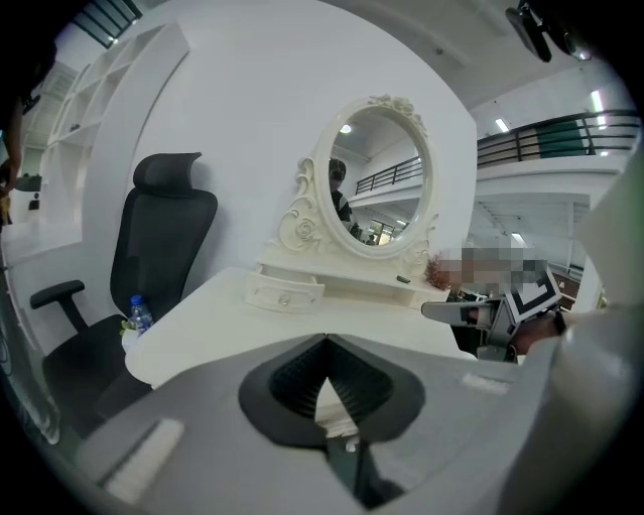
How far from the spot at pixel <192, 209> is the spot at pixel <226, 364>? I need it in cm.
The distance is about 54.3 cm.

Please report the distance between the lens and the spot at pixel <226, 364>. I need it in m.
Somewhere near 0.060 m.

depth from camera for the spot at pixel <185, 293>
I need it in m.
Its depth is about 0.517 m.

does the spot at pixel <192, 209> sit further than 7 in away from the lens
yes

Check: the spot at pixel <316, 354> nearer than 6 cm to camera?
no

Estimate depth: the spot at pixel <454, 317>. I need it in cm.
Approximately 16.3 cm.

